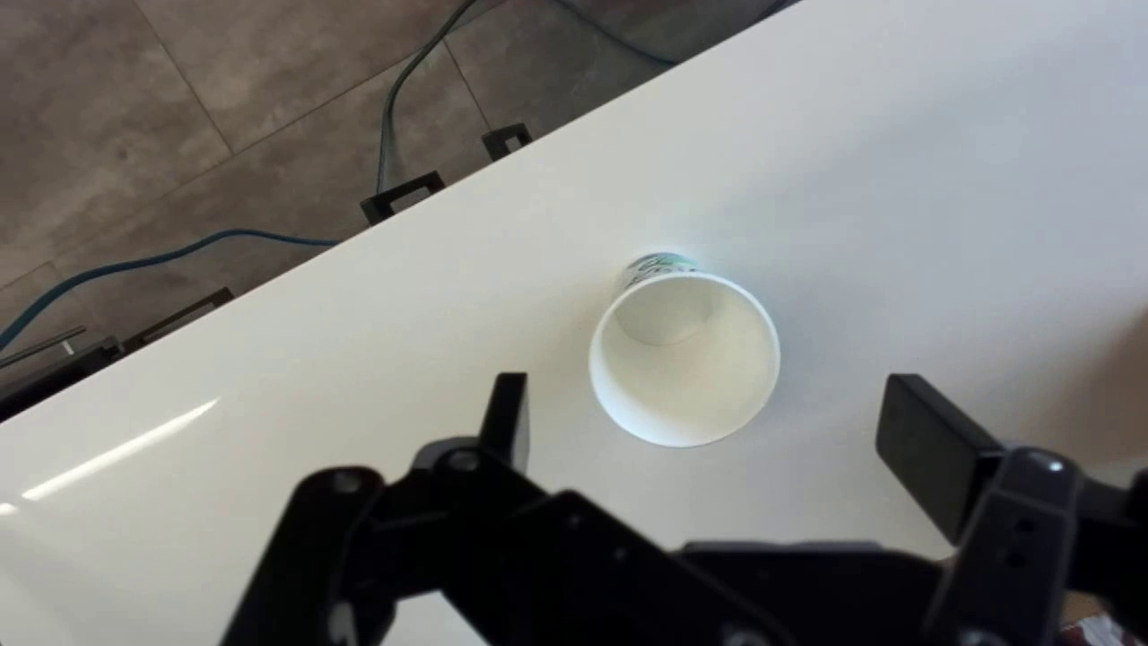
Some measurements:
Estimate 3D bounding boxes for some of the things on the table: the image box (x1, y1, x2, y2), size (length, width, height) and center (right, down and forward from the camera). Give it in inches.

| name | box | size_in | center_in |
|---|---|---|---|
| white paper cup | [589, 253, 780, 447] | [3.4, 3.4, 4.4] | [2.1, 0.1, 14.3] |

